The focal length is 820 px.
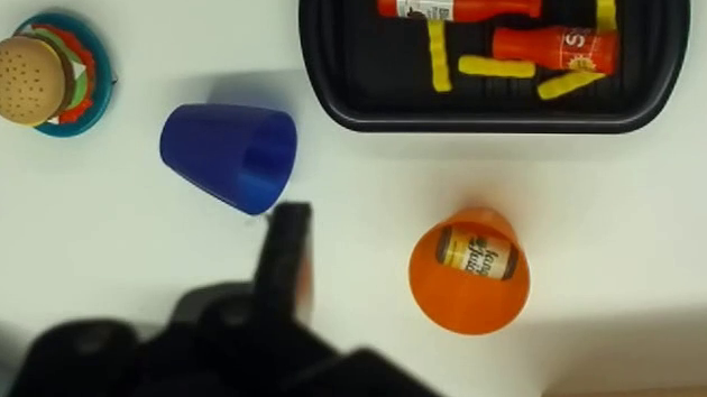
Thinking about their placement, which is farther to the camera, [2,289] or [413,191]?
[2,289]

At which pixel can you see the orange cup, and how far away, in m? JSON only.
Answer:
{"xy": [467, 302], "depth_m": 0.556}

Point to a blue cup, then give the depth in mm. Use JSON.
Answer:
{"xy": [227, 156], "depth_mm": 568}

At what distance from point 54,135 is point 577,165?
41.2 cm

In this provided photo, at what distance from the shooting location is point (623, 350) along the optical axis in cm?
60.7

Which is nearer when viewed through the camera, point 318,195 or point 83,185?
point 318,195

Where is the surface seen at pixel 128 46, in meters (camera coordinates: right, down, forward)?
(-0.177, -0.120, 0.643)

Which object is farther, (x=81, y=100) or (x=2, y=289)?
(x=2, y=289)

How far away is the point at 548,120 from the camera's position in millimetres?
546

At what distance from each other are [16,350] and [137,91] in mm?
273

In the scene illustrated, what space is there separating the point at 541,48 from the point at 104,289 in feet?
1.36

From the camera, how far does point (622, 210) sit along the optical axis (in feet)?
1.90

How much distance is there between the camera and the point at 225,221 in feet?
2.17

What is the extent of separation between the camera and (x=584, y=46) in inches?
20.53

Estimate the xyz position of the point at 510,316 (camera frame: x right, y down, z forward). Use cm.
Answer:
(10.3, 7.7, 54.8)

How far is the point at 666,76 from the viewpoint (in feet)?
1.72

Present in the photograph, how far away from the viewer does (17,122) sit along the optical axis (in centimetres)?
62.9

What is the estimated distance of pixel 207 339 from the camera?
0.11 meters

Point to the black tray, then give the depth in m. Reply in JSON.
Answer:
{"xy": [378, 67], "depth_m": 0.592}

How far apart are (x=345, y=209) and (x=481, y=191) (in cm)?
10.6
